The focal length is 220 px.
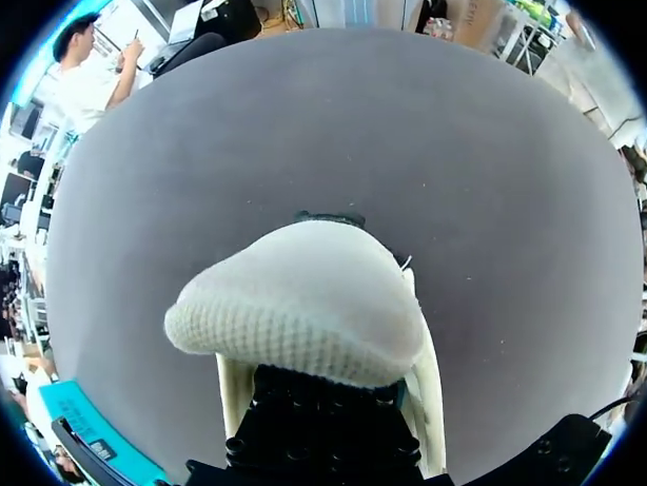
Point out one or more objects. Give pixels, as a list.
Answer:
- shoe [306,310]

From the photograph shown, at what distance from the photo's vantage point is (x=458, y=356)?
4.77 inches

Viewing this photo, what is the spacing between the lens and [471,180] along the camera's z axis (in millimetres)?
139

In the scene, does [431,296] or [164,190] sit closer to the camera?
[431,296]

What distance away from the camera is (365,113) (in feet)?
0.519

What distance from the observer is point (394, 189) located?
0.145 m

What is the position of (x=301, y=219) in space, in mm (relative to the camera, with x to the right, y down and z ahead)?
(-15, -16, 150)

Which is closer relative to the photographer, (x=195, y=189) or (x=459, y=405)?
(x=459, y=405)

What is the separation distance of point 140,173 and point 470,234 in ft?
1.089

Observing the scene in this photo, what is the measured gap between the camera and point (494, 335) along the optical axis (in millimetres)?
119

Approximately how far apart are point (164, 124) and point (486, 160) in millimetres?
343

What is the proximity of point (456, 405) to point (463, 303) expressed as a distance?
0.084 meters

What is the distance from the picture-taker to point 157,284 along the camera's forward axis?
160 millimetres

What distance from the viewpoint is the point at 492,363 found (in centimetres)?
11.5

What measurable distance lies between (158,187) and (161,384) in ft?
0.659

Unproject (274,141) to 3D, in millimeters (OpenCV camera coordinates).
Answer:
(-39, -82, 164)

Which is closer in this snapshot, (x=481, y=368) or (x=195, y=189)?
(x=481, y=368)

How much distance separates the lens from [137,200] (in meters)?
0.180
